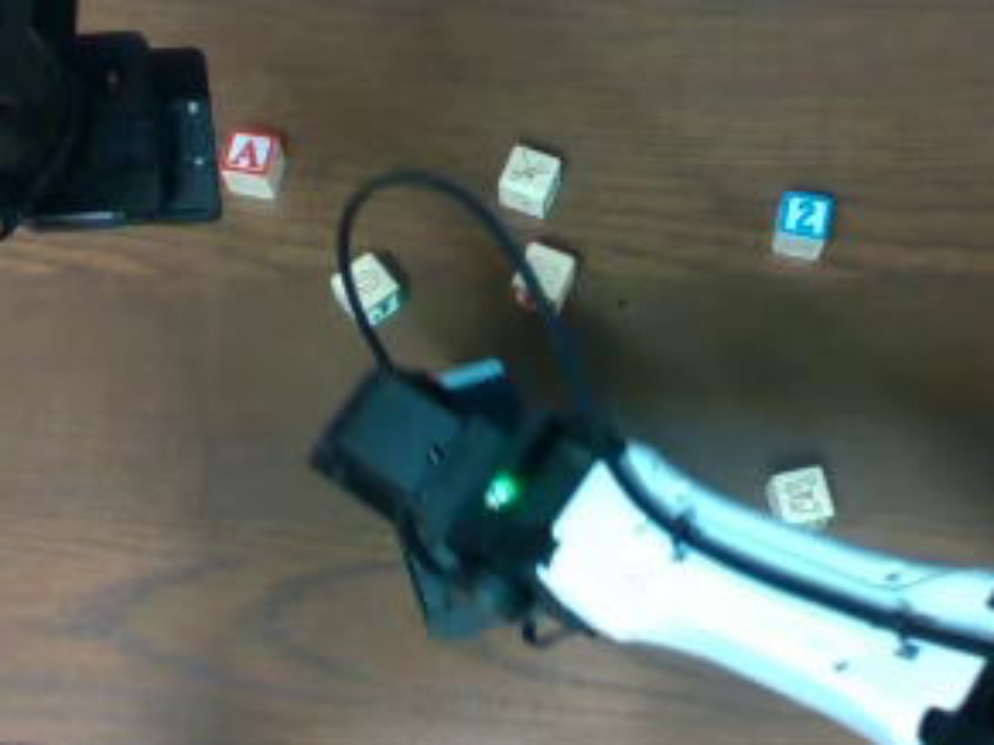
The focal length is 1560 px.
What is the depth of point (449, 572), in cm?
77.1
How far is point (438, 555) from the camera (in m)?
0.772
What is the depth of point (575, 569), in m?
0.566
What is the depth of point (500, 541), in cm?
59.2
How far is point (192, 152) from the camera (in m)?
0.585
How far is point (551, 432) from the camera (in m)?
0.614
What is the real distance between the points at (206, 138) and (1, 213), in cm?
7.9
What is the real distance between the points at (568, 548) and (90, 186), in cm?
21.6
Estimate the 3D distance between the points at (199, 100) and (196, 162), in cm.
2.3
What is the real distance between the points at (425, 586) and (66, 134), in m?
0.320
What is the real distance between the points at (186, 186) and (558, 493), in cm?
18.1
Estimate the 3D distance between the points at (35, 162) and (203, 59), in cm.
10.1
